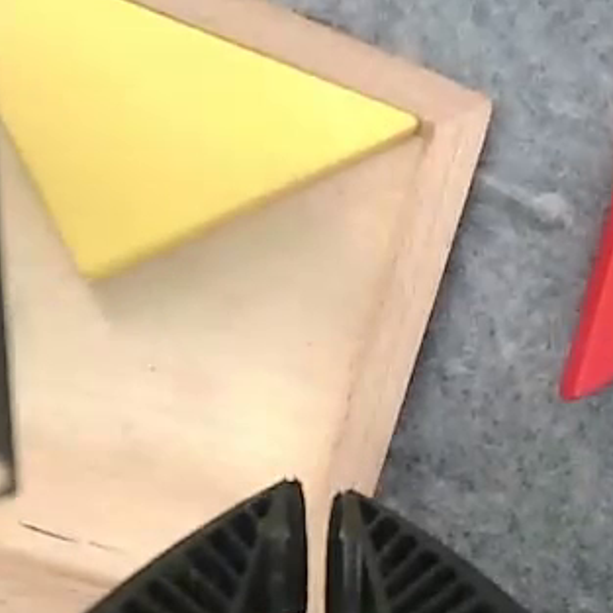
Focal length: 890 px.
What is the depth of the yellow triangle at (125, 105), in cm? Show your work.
Actual size ≈ 4.6 cm
Edge pixels: (69, 248), (161, 17)
Size in the image = sqrt((161 - 69)^2 + (248 - 17)^2) = 249 px
Depth = focal length * actual size / size in the image = 890 * 4.6 / 249 = 16.4 cm
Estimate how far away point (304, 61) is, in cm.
17.0
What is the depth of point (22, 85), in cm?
16.0
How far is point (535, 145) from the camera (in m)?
0.184
